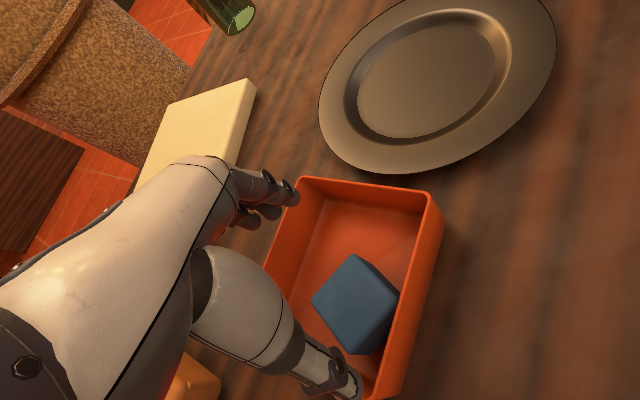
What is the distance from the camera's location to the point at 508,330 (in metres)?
0.24

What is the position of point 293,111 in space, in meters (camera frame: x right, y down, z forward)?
(-0.039, -0.131, 0.473)

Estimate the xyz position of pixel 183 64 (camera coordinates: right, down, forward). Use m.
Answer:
(-0.485, -0.482, 1.138)

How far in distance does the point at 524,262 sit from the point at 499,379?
8.9cm

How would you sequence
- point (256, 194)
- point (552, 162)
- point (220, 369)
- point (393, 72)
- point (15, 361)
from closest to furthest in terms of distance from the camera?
point (15, 361), point (256, 194), point (552, 162), point (220, 369), point (393, 72)

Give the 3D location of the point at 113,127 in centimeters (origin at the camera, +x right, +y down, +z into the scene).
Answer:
(-64.1, -22.5, 99.3)

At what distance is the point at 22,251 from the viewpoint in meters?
2.89

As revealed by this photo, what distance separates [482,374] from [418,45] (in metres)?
0.35

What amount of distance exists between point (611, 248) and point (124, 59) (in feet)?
3.73

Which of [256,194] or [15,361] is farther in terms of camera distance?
[256,194]

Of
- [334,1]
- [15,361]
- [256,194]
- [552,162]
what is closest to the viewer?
[15,361]

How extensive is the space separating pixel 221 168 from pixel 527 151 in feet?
0.90

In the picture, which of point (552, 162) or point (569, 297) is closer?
point (569, 297)

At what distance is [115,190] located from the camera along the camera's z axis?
97.05 inches

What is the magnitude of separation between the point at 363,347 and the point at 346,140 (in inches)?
8.79

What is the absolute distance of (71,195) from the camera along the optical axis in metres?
2.89

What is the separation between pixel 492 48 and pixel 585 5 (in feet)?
0.28

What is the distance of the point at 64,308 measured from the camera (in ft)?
0.20

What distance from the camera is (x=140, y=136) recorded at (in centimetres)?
104.5

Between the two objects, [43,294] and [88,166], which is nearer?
[43,294]

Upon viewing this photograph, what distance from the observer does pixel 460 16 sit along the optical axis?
36.6cm

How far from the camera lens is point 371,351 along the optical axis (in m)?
0.27

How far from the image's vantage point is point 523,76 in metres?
0.29
